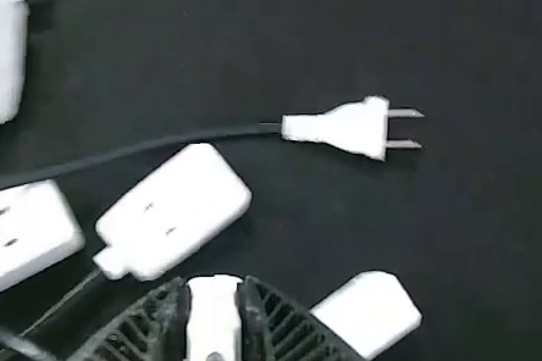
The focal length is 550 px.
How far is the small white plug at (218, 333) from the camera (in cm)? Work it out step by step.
Physical span ≈ 1.2 cm
Endpoints: (186, 336), (241, 332)
Span in the image = √((241 − 186)² + (336 − 332)²) = 55 px
Distance = focal length × physical span / span in the image = 550 × 1.2 / 55 = 12.0 cm
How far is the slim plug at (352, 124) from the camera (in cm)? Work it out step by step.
Physical span ≈ 2.1 cm
Endpoints: (352, 103), (352, 153)
Span in the image = 153 − 103 = 50 px
Distance = focal length × physical span / span in the image = 550 × 2.1 / 50 = 23.1 cm
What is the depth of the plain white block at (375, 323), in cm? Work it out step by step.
Physical span ≈ 2.7 cm
Endpoints: (346, 283), (392, 346)
Span in the image = √((392 − 346)² + (346 − 283)²) = 78 px
Distance = focal length × physical span / span in the image = 550 × 2.7 / 78 = 19.0 cm
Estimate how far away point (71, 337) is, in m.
0.203
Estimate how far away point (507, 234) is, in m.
0.226
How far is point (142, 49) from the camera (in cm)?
23.9
